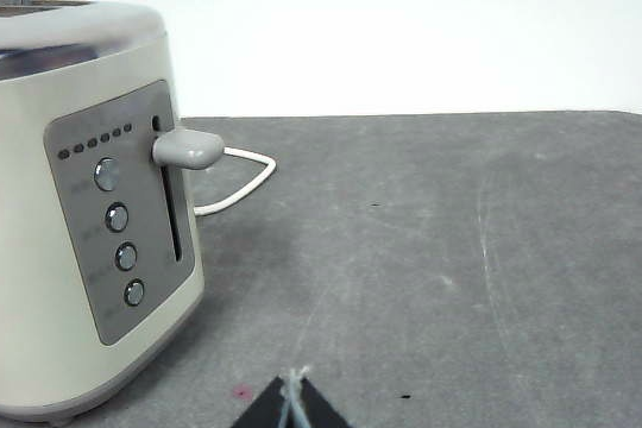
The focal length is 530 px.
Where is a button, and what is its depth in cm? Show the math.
Location: (106, 175)
Edge pixels: (107, 158), (107, 190)
Apparent size = 190 - 158 = 32 px
Actual size ~ 1.4 cm
Distance from the camera = focal length * actual size / apparent size = 530 * 1.4 / 32 = 23.2 cm
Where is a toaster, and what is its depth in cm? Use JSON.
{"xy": [39, 226], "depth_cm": 21.4}
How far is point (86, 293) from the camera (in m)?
0.242
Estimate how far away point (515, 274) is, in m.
0.390
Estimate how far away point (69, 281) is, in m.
0.233
